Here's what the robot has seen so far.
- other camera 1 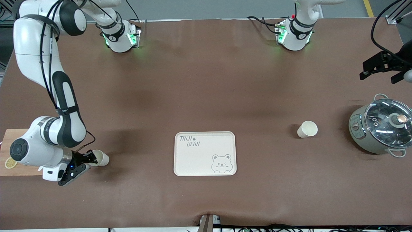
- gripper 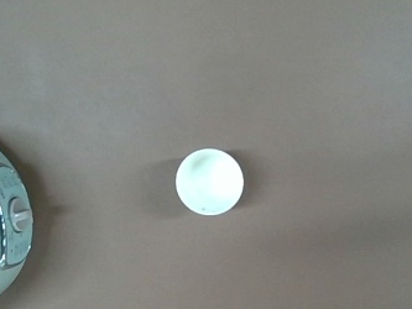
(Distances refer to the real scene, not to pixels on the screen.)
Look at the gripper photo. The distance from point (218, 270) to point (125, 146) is 0.207 m.
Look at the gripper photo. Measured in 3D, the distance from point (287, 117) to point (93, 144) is 0.255 m.
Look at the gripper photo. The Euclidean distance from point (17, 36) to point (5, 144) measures 0.136 m.
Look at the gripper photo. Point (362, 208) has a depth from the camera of 0.638 m.
